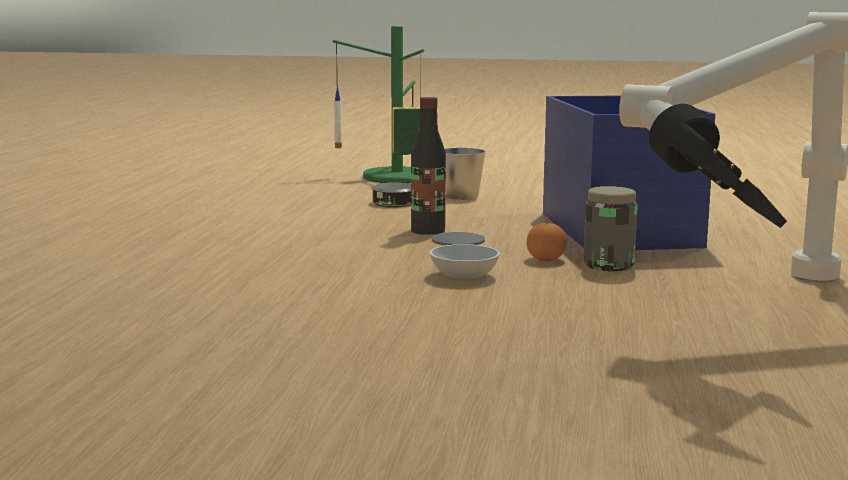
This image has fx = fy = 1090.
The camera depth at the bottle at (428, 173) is 185cm.
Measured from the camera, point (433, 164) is 184cm away.
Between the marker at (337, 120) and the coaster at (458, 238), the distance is 65cm.
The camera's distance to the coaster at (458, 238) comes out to 183cm.
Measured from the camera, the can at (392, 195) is 209cm away.
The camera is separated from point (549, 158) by 198cm.
